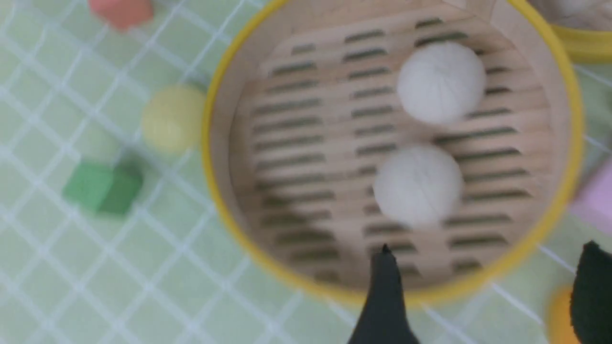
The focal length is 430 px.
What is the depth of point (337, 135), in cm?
31.3
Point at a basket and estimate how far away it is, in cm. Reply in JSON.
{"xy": [220, 114], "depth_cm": 29.7}
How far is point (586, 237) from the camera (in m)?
0.29
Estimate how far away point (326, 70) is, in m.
0.33
